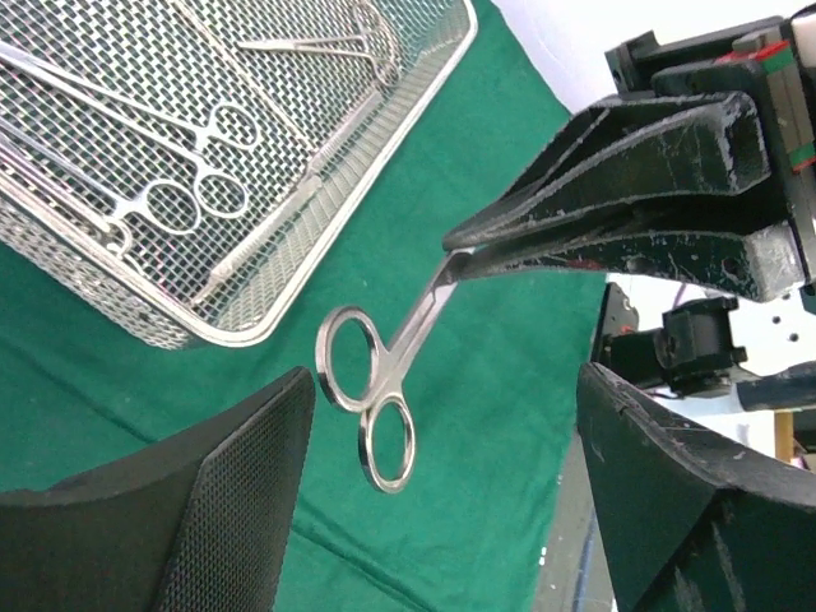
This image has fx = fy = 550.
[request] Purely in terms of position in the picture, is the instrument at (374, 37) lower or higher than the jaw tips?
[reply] The instrument at (374, 37) is higher in the picture.
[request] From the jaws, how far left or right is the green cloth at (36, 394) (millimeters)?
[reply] Should be 176 millimeters to the left.
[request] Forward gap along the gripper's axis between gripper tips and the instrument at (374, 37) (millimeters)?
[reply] 360 millimeters ahead.
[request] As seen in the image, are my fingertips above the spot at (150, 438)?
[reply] Yes.
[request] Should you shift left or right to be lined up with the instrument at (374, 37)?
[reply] That's left.
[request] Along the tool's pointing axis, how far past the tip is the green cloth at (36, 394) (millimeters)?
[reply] 40 millimeters in the pointing direction.
